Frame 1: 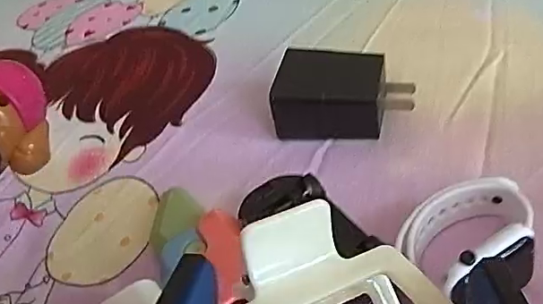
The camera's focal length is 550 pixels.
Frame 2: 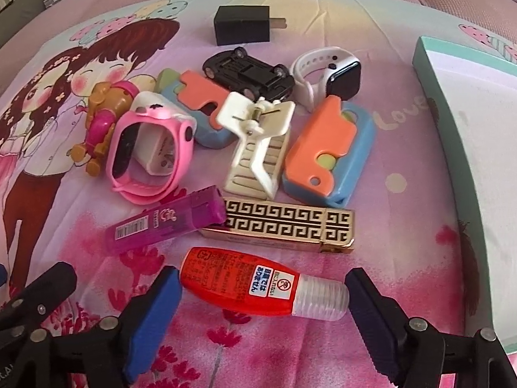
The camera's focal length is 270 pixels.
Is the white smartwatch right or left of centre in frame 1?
Right.
